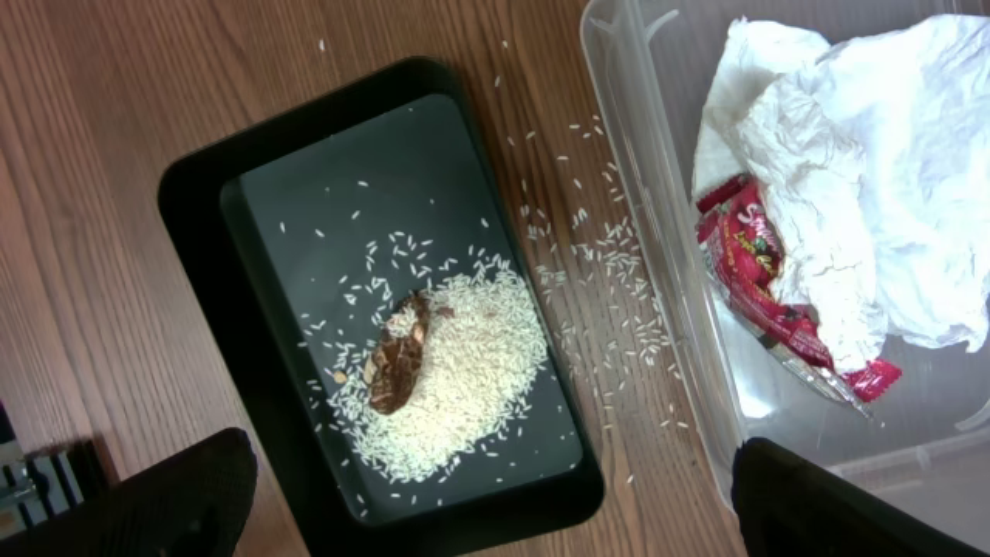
- how far do the fingers have to go forward to get to the red sauce packet located at column 737, row 237
- Approx. 17.5 cm
- how far do the fingers have to go forward to get to the brown food scrap located at column 396, row 358
- Approx. 17.3 cm
- how far do the fingers have to go forward to get to the black tray located at column 387, row 133
- Approx. 23.3 cm
- Q: lateral offset of the black tray located at column 387, row 133 from the end effector's fingertips.
- 6.5 cm to the left
- If the gripper were to line up with the brown food scrap located at column 396, row 358, would it shift left or right?
- Left
- Sideways distance, fingertips to the red sauce packet located at column 737, row 237?
- 12.6 cm to the right
- In image space from the wrist cam, does the gripper go up or down toward the black tray located at column 387, row 133?
- Up
